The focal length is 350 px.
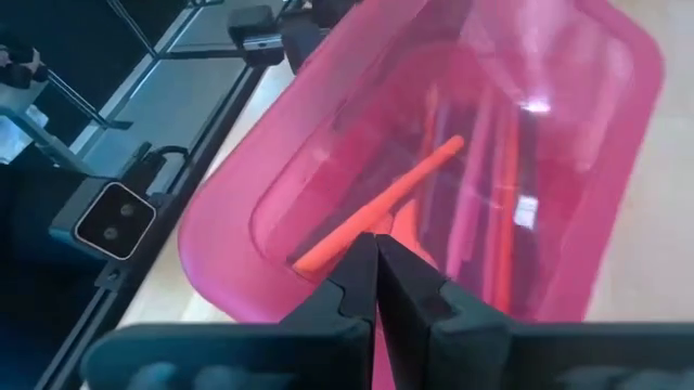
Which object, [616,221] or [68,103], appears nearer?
[616,221]

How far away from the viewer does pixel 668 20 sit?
0.843 ft

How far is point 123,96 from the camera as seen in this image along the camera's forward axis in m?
1.893

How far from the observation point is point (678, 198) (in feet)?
0.613

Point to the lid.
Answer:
[455, 195]

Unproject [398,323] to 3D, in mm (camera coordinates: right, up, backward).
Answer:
(12, -29, -78)

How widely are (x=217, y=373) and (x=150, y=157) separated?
0.880 feet

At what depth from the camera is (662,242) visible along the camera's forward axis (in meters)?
0.177

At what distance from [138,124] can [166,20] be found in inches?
31.01

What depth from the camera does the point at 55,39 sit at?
1601 mm

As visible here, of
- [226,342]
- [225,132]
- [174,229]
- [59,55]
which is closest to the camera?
[226,342]

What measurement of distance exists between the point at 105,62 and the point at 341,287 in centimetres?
226.4

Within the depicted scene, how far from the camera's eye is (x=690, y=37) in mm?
244

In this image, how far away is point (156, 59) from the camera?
6.781ft

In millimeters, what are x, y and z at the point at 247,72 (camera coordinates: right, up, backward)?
(-98, 124, -355)

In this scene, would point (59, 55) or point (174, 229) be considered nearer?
point (174, 229)

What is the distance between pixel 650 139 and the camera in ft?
0.688

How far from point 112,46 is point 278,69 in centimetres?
199.9
